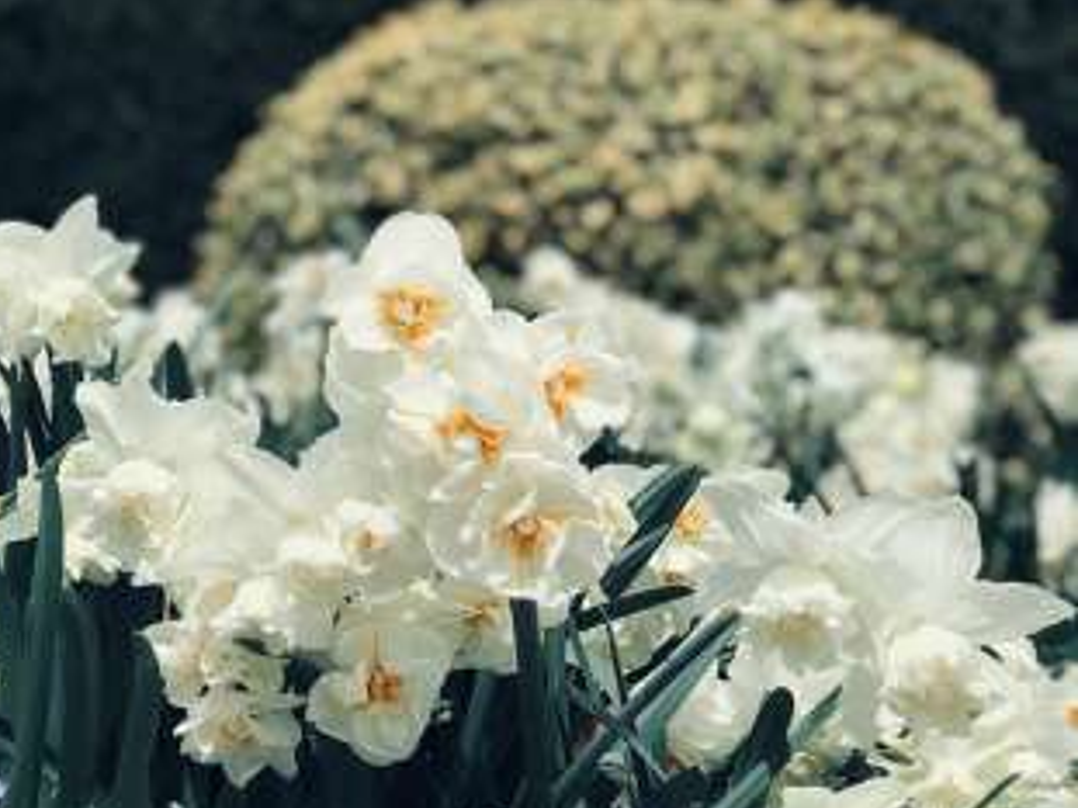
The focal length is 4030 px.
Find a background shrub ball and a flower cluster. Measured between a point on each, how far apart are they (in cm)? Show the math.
Background shrub ball: pixel (660, 154), depth ≈ 313.5 cm
Flower cluster: pixel (362, 514), depth ≈ 100.1 cm
Gap across the image ≈ 37.1 cm
Depth gap = 313.5 − 100.1 = 213.4 cm
Distance = √(gap across the image² + depth gap²) = √(37.1² + 213.4²) = 216.6 cm
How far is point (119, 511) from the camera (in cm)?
109.2
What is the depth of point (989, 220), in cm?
326.1
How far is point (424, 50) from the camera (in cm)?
324.3
